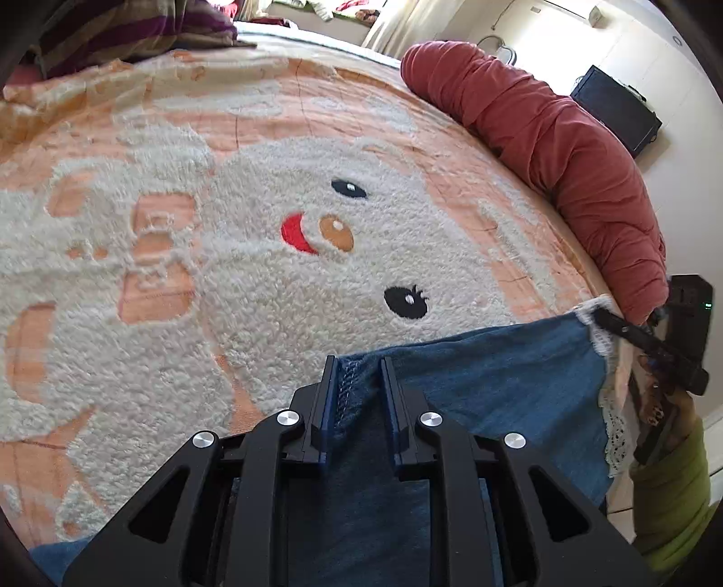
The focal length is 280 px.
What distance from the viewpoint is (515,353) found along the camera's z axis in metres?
0.168

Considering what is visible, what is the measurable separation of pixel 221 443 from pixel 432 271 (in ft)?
0.599

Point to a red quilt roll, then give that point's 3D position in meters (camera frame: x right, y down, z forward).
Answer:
[564,149], at (0.489, -0.353, 0.452)

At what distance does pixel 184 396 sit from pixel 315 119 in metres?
0.324

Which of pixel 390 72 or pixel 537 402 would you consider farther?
pixel 390 72

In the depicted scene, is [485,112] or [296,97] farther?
[485,112]

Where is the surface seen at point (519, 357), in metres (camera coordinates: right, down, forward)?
(0.111, 0.041, 0.166)

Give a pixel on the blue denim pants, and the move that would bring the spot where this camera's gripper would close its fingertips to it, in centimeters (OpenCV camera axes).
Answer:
[497,384], offset (8.3, 1.7, 1.5)

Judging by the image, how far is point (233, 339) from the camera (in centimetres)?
12.3

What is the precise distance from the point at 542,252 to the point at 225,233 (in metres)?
0.408

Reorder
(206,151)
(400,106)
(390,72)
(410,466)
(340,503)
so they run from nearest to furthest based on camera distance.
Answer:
(410,466) → (340,503) → (206,151) → (400,106) → (390,72)

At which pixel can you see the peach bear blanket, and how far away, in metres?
[316, 149], 0.246 metres

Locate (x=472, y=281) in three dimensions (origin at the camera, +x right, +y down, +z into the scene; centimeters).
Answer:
(9.8, -1.4, 22.6)

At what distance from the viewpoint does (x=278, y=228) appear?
0.565 ft

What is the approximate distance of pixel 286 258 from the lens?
0.529 ft

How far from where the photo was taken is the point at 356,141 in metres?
0.291

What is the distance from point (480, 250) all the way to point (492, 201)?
166 mm

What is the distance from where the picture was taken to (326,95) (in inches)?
14.14

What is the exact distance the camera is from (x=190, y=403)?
0.098 meters

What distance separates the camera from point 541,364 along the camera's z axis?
0.548 ft
